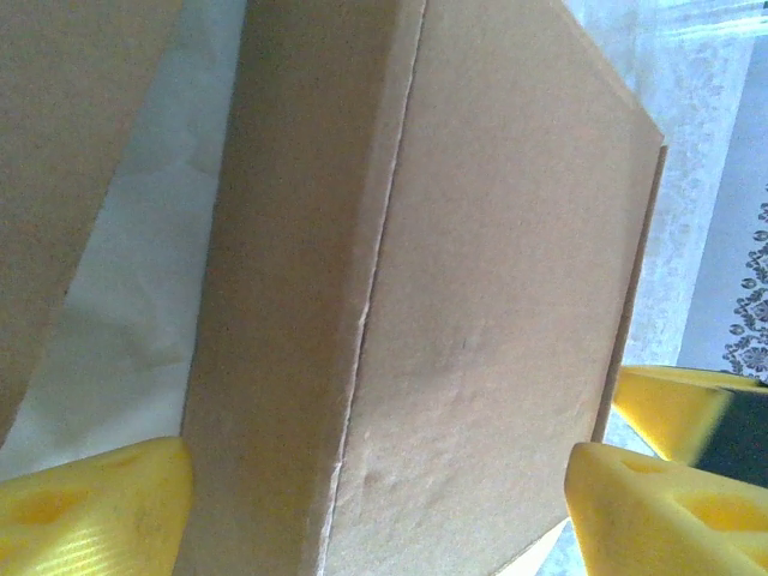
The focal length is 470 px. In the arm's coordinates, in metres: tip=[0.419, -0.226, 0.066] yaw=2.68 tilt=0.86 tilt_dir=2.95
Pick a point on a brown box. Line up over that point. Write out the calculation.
Brown box: at (441, 171)
Where the gripper would land: (380, 464)
Error right in the picture ~ 0.014 m
Error up in the picture ~ 0.056 m
Picture right, in the arm's axes = (cos(yaw), sin(yaw)) = (cos(2.68), sin(2.68)) = (-0.895, 0.445)
Picture up, in the arm's axes = (-sin(yaw), cos(yaw)) = (-0.445, -0.895)
Move = error right * picture right + error up * picture up = 0.014 * (-0.895, 0.445) + 0.056 * (-0.445, -0.895) = (-0.037, -0.044) m
New position = tip + move = (0.419, -0.226) + (-0.037, -0.044) = (0.382, -0.270) m
Length of the move = sqrt((-0.037)**2 + (-0.044)**2) = 0.057 m
Already lined up (within 0.02 m)? 0.057 >= 0.02, so no
